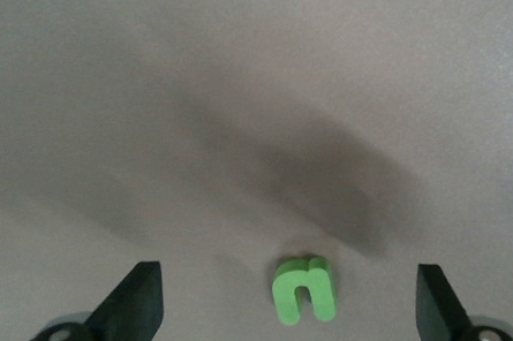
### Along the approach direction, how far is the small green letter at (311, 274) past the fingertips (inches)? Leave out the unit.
0.2

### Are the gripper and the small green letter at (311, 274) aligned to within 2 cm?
Yes

